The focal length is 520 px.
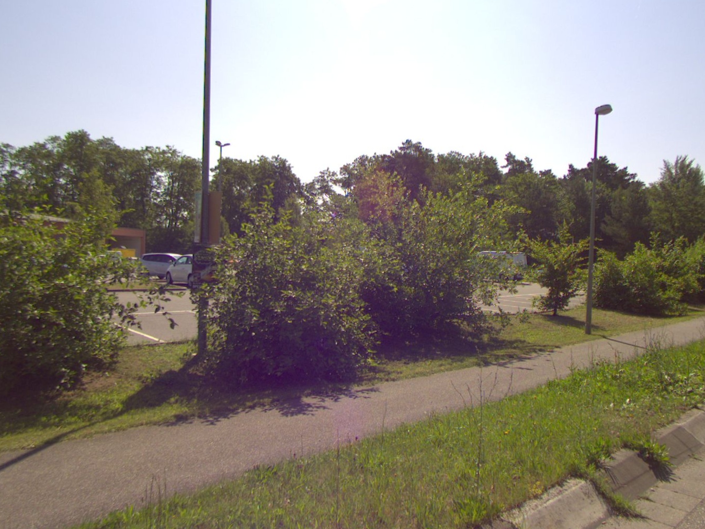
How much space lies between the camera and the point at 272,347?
778 cm

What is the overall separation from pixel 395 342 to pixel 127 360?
580cm

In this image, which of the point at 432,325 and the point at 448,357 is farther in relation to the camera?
the point at 432,325

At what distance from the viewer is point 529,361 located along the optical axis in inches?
385

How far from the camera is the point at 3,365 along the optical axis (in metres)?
6.16

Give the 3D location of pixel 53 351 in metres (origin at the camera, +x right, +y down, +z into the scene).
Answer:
(-4.22, 1.18, 7.10)

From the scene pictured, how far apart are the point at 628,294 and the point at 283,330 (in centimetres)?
1989

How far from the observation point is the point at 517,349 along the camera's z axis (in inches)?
446

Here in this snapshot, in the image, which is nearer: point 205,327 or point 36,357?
point 36,357

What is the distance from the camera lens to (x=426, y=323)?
1299 centimetres

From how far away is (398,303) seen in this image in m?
12.0

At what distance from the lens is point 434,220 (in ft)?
47.1

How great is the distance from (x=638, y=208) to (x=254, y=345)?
2675 inches

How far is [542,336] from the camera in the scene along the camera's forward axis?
46.5ft

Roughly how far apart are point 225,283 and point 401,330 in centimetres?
550

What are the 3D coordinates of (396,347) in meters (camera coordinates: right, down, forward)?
(0.95, 1.74, 11.42)

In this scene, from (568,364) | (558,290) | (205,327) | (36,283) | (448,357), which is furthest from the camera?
(558,290)

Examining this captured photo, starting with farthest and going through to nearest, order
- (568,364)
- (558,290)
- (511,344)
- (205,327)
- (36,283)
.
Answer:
(558,290) > (511,344) > (568,364) > (205,327) > (36,283)

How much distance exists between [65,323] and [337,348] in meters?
3.98

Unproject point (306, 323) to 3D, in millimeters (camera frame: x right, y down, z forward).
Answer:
(-693, 852, 7787)

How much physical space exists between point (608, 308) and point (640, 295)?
1508mm

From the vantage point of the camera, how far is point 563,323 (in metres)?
16.9

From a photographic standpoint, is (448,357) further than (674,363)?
Yes
